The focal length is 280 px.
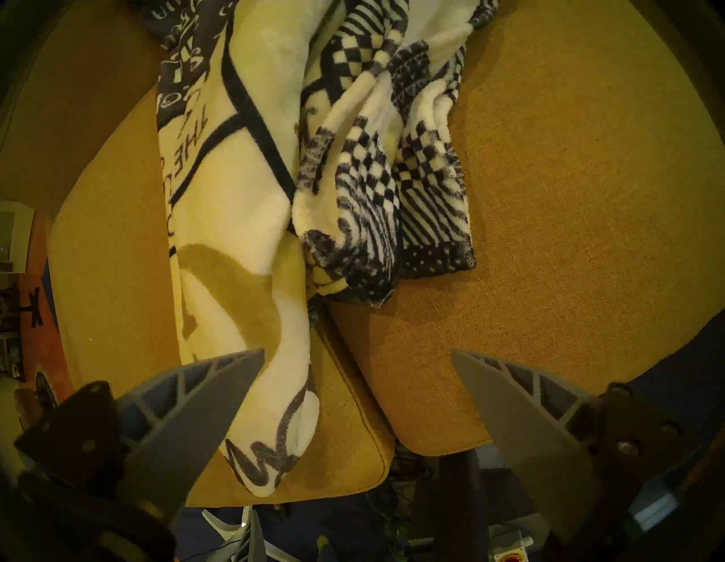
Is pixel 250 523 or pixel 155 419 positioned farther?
pixel 250 523

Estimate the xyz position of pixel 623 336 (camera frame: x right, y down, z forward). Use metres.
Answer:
(0.247, 0.054, 0.214)

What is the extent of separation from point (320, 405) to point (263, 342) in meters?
0.154

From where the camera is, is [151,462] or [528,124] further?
[528,124]

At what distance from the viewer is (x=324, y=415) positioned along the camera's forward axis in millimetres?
321

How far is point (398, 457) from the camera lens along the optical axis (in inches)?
33.03

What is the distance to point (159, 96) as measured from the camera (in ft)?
1.022

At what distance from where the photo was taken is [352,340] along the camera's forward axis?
301 mm

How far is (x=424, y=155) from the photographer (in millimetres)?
206

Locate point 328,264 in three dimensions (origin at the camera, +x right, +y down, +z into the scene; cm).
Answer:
(-1.7, -0.8, 16.0)

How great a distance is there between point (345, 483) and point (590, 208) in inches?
16.12

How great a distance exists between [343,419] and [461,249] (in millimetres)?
242

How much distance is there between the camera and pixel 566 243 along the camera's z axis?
217mm

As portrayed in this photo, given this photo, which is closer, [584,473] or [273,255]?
[584,473]

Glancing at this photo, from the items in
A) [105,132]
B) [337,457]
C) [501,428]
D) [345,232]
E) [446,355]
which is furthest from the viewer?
[105,132]

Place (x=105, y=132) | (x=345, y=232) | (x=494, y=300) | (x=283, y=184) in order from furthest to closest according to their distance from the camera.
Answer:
(x=105, y=132)
(x=494, y=300)
(x=283, y=184)
(x=345, y=232)

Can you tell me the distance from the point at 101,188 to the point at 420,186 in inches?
20.00

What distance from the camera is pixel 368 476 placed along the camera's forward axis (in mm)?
328

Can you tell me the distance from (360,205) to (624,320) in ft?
0.854

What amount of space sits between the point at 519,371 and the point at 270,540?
1.634 meters

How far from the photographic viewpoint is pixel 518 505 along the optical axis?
557 mm

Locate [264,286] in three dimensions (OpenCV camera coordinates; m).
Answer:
(-0.068, 0.006, 0.198)

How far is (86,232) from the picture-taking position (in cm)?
39.7
